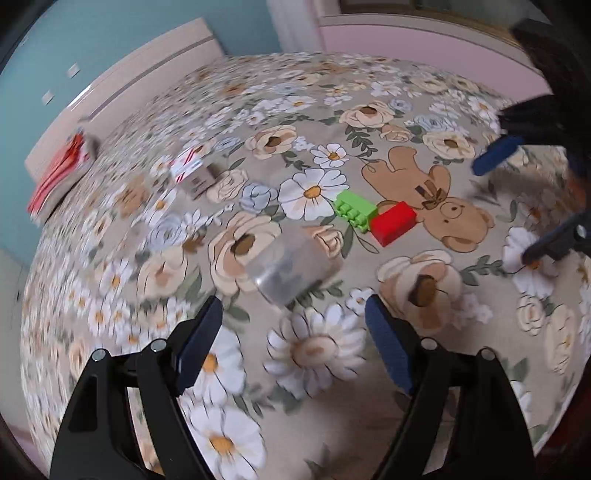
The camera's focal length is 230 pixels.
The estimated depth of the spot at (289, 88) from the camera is 464 mm.
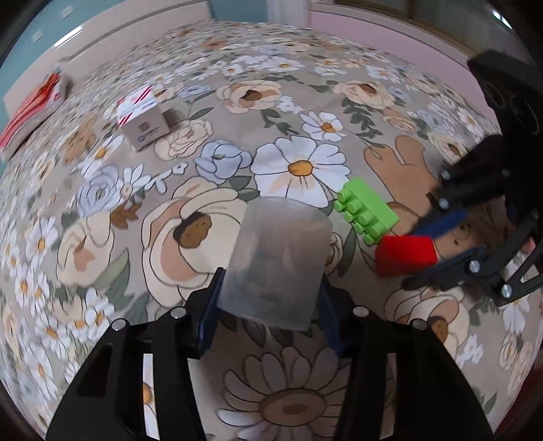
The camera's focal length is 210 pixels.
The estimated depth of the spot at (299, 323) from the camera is 79 mm.
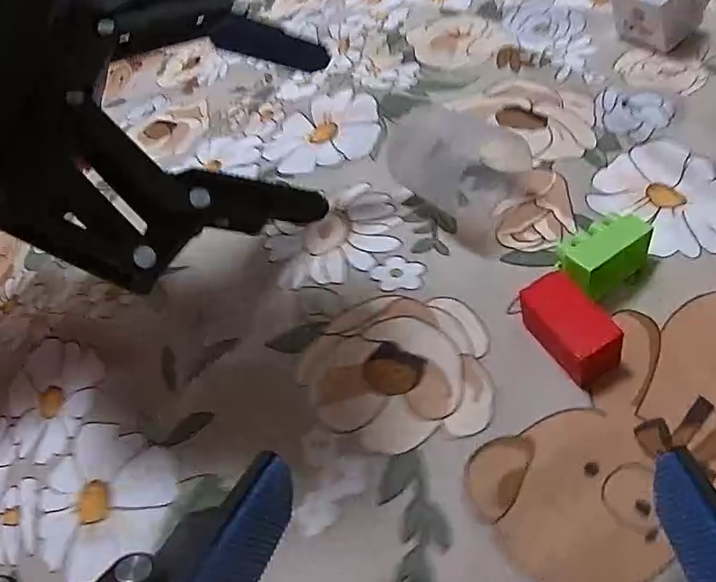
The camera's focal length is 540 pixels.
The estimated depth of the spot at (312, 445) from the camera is 191 mm.
